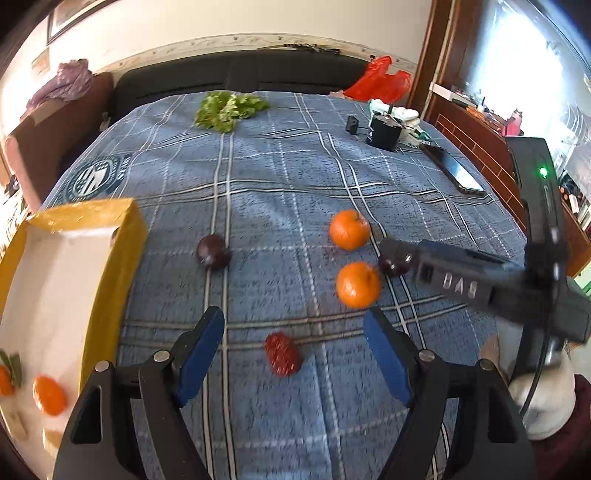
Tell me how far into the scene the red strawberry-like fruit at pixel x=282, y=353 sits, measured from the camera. 129 mm.
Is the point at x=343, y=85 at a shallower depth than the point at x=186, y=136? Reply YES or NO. NO.
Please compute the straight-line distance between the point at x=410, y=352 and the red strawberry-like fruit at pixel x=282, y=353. 81 mm.
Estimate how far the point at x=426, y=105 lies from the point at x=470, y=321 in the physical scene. 1530 mm.
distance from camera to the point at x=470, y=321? 164 mm.
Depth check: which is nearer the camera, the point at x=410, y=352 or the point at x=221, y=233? The point at x=410, y=352.
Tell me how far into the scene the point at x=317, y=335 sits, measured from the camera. 153 mm.
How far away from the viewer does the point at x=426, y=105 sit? 1083 mm.
